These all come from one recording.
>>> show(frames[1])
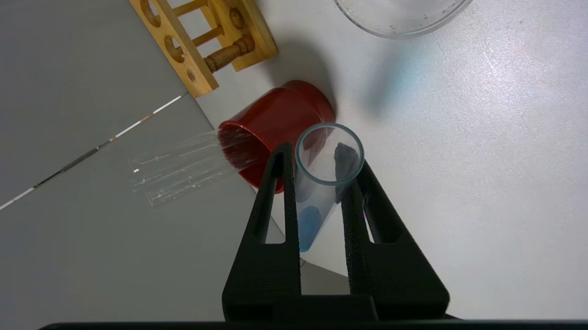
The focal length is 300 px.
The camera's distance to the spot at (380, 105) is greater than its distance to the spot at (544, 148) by 59 mm.
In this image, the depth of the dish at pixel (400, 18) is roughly 180 mm.
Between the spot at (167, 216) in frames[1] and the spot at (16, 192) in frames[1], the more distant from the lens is the spot at (167, 216) in frames[1].
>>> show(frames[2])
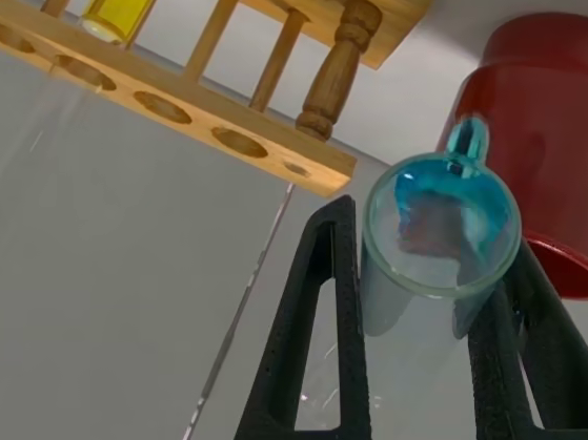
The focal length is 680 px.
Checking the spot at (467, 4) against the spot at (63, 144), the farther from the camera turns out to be the spot at (63, 144).
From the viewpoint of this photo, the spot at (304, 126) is 255 mm away.
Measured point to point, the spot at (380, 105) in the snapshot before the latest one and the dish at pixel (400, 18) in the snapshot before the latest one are 85 mm apart.
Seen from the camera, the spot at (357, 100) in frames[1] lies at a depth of 266 mm.
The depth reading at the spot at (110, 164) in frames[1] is 385 mm.
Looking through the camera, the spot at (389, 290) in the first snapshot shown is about 68 mm away.
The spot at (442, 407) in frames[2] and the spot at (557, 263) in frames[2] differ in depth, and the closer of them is the spot at (557, 263) in frames[2].
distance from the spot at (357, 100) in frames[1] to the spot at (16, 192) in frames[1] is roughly 381 mm
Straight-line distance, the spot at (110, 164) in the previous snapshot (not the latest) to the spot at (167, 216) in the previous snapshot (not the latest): 107 mm.
